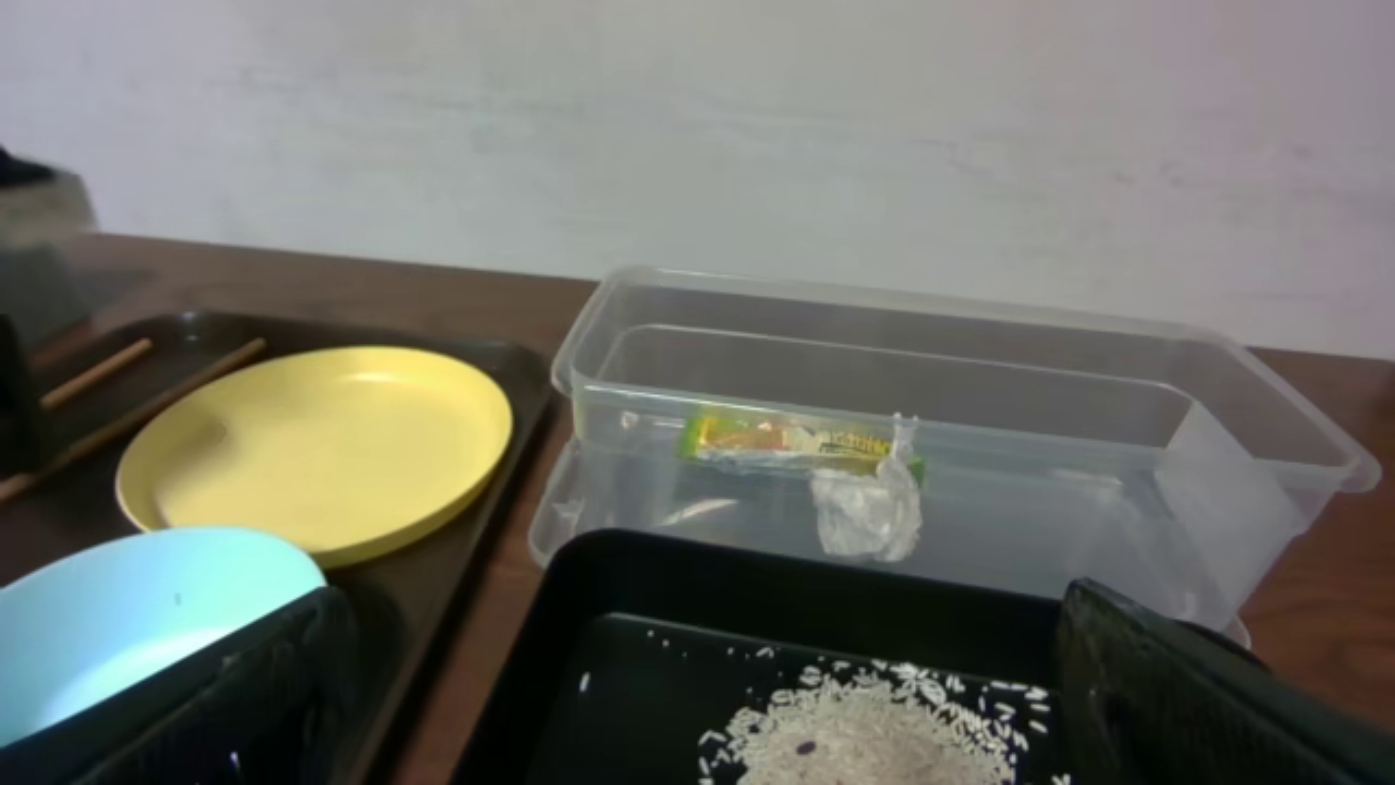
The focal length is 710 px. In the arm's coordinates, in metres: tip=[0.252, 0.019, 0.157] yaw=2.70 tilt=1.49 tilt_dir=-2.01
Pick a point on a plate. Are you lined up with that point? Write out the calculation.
Plate: pixel (332, 450)
Where the gripper would land, going straight down: below the image
Error right in the image ~ -0.190 m
Error up in the image ~ 0.247 m
Image right, in the arm's axes = (cos(yaw), sin(yaw)) = (cos(2.70), sin(2.70)) = (-0.904, 0.427)
Image up, in the arm's axes = (-sin(yaw), cos(yaw)) = (-0.427, -0.904)
Move = error right * image right + error up * image up = -0.190 * (-0.904, 0.427) + 0.247 * (-0.427, -0.904) = (0.066, -0.304) m
Goal = tip + move = (0.252, 0.019) + (0.066, -0.304) = (0.318, -0.285) m
Distance to move = sqrt(0.066**2 + (-0.304)**2) = 0.311 m
Lined up (within 0.02 m)? 0.311 >= 0.02, so no
